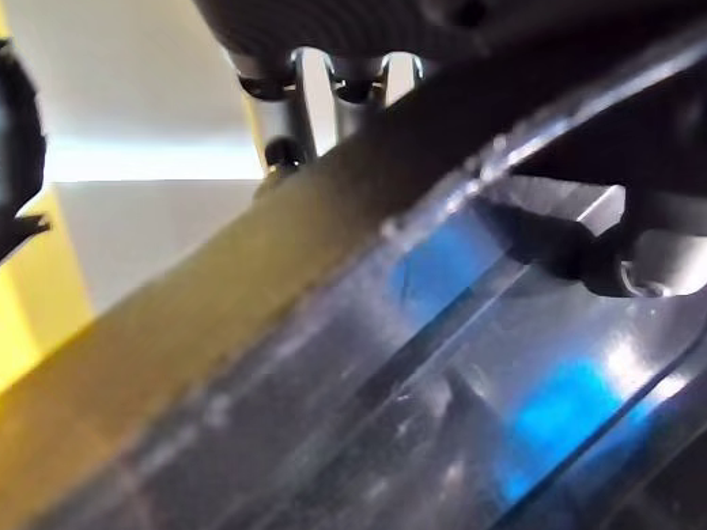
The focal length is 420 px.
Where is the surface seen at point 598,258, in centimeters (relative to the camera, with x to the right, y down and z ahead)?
(5.0, -0.1, 8.3)

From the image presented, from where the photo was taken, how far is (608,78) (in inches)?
1.64

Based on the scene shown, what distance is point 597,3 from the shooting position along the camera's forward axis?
0.131 ft

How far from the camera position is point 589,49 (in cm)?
4.4

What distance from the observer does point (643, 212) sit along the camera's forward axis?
0.061 metres

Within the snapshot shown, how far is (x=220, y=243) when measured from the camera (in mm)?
56

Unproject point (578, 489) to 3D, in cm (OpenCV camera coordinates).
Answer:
(8.1, 8.1, 14.3)

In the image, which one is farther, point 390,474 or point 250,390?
point 390,474

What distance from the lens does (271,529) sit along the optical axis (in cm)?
9.1

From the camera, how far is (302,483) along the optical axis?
91 mm

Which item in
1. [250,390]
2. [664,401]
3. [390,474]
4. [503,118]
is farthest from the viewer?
[664,401]

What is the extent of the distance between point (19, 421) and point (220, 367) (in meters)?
0.026

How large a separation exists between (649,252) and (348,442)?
0.229 ft

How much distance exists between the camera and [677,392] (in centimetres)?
14.5

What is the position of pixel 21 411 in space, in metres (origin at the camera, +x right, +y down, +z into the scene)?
(-0.037, 0.017, 0.051)

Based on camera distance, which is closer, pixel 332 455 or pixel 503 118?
pixel 503 118

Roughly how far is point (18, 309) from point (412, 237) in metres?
0.495

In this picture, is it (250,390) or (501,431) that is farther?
(501,431)

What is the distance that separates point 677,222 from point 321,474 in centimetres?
8.3

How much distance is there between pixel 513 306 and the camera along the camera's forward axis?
97mm

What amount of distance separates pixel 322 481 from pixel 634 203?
3.25 inches

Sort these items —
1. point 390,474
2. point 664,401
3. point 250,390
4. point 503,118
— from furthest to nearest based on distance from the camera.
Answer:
point 664,401 > point 390,474 > point 250,390 > point 503,118

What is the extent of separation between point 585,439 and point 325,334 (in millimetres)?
109
